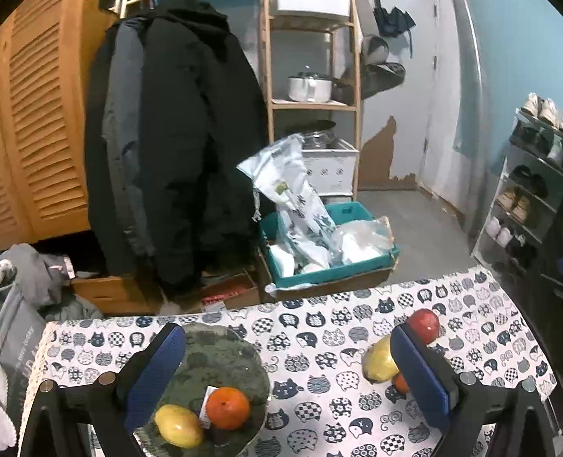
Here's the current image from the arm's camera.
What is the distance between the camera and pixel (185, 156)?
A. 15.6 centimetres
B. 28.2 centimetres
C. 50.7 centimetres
C.
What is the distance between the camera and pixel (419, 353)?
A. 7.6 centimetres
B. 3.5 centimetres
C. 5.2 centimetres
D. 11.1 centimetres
A.
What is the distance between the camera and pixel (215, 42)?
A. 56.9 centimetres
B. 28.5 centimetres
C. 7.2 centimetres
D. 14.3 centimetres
A.
